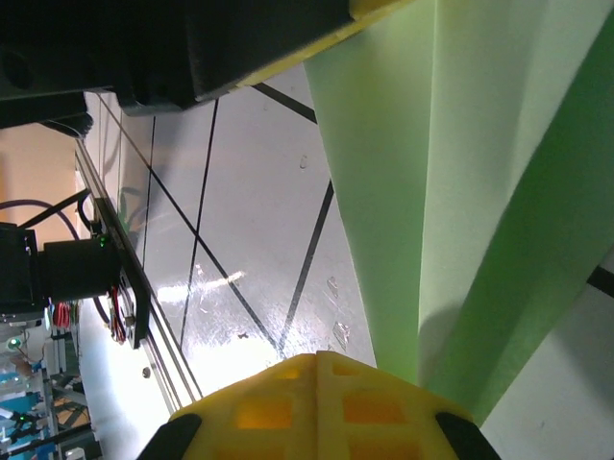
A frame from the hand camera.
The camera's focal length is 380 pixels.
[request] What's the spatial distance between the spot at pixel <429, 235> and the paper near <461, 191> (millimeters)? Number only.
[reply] 15
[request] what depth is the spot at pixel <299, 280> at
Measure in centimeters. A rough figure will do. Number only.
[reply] 15
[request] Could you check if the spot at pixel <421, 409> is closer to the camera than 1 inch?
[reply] no
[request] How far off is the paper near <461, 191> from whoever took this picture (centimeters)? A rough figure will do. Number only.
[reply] 9
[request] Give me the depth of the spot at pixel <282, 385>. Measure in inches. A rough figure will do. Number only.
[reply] 3
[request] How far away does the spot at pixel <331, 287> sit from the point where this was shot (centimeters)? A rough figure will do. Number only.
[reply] 14
